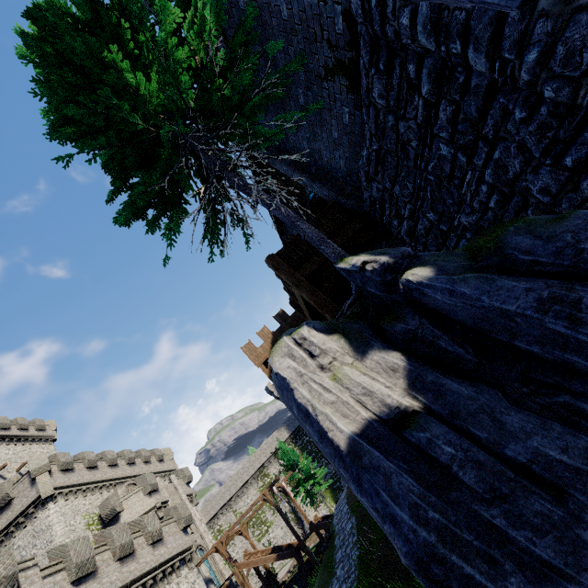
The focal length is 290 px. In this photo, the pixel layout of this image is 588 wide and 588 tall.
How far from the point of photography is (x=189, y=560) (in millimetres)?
22594

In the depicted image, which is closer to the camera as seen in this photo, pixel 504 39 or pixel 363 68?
pixel 504 39

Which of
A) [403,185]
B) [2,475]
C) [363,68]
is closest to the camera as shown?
[363,68]

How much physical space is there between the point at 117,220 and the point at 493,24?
7.46m

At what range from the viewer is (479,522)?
2266 mm

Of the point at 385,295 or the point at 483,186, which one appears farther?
the point at 483,186

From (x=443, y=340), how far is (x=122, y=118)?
629 centimetres

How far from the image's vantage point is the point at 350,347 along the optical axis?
4.12 m

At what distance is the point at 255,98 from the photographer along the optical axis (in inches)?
238

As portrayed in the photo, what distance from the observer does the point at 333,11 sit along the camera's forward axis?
5.20m

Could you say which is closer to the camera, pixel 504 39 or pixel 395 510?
pixel 395 510

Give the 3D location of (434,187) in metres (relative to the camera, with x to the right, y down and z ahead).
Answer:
(2.61, -1.97, 5.47)

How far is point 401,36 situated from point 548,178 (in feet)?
8.65

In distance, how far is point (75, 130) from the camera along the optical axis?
6395 mm

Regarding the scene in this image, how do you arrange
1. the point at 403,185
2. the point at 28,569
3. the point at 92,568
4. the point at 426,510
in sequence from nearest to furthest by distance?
the point at 426,510 < the point at 403,185 < the point at 28,569 < the point at 92,568

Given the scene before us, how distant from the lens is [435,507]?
240cm

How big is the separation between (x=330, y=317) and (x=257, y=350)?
1934cm

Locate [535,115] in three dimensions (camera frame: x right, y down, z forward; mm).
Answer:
(2650, -1964, 3230)

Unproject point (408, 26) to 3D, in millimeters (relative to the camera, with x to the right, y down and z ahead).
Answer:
(1408, -3297, 3619)

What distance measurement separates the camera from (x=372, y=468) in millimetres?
2797

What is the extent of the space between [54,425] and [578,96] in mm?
63146

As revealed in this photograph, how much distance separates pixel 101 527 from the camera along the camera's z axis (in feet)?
90.9

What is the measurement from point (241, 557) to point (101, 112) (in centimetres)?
6574
